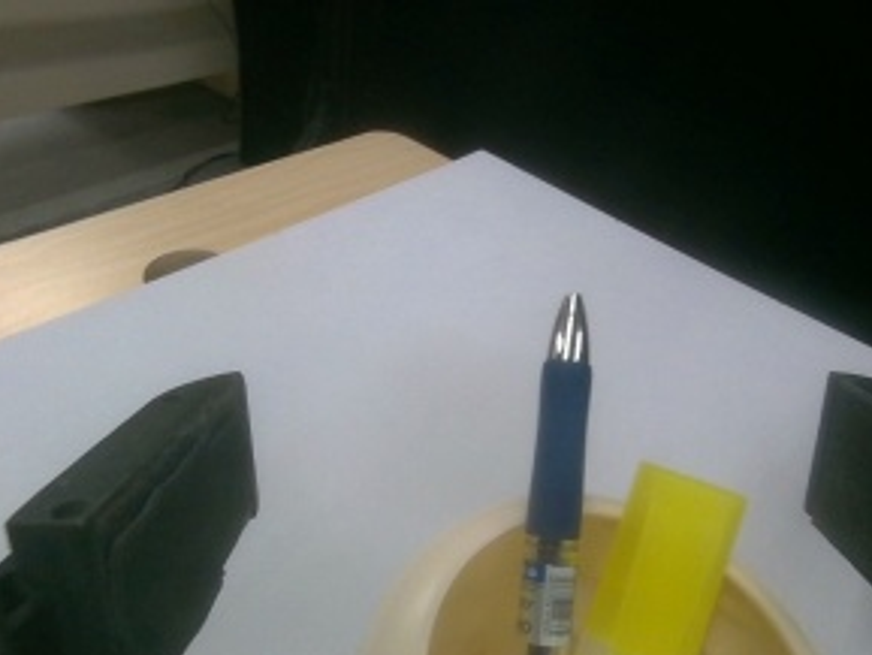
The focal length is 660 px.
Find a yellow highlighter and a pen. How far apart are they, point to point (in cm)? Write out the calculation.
Yellow highlighter: at (641, 641), depth ~ 13.9 cm
Pen: at (556, 502), depth ~ 13.8 cm
Difference across the image ~ 3.5 cm
Depth difference = 13.9 - 13.8 = 0.1 cm
Distance = sqrt(difference across the image**2 + depth difference**2) = sqrt(3.5**2 + 0.1**2) = 3.5 cm
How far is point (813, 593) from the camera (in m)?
0.27
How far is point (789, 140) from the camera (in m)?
0.73
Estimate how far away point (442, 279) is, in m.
0.38
